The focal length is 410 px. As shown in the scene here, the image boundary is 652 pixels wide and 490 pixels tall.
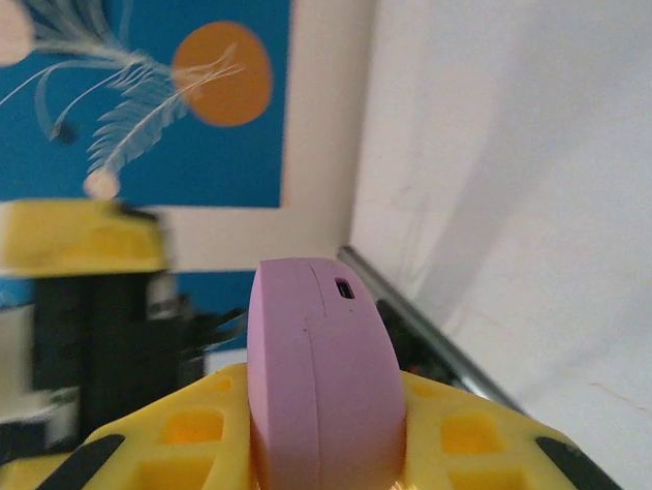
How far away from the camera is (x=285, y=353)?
0.066 metres

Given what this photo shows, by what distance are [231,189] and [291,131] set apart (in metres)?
0.150

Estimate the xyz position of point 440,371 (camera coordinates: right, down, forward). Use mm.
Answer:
(136, 150, 482)

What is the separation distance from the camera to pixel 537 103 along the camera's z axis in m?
0.348

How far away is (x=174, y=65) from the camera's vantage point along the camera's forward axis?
644 mm

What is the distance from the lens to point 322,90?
0.724 m

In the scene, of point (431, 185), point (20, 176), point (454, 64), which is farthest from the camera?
point (20, 176)

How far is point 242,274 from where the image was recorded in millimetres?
788

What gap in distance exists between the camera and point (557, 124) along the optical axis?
0.330 m

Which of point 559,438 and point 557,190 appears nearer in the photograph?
point 559,438

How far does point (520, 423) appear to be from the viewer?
0.067 meters

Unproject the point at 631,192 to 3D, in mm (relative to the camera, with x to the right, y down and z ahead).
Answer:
(207, -35, 274)

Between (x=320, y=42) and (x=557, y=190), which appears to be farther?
(x=320, y=42)

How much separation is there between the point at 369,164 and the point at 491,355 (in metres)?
0.388

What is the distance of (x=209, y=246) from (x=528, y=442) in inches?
28.90

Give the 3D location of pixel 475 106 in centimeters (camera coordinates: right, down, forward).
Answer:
(15.8, -14.5, 42.6)

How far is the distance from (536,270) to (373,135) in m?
0.397

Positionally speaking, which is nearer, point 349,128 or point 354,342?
point 354,342

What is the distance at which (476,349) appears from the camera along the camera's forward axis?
0.427m

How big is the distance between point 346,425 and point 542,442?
0.030m

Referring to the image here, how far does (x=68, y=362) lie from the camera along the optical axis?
16.4 cm

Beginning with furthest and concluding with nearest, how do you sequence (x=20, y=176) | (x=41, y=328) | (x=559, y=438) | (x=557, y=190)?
(x=20, y=176)
(x=557, y=190)
(x=41, y=328)
(x=559, y=438)

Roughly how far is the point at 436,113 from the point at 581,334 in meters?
0.302
